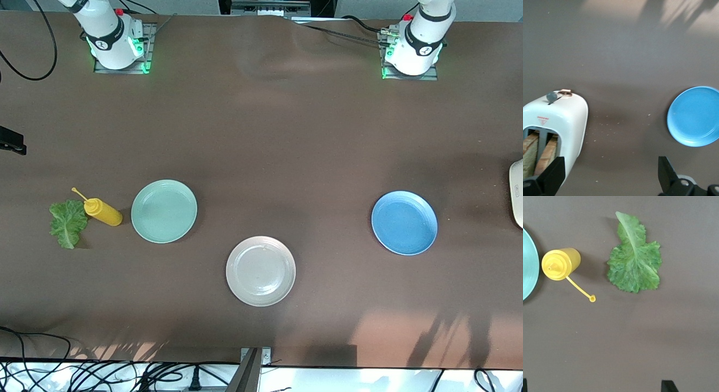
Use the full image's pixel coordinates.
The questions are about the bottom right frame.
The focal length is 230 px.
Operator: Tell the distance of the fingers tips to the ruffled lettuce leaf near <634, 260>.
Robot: 34.5 centimetres
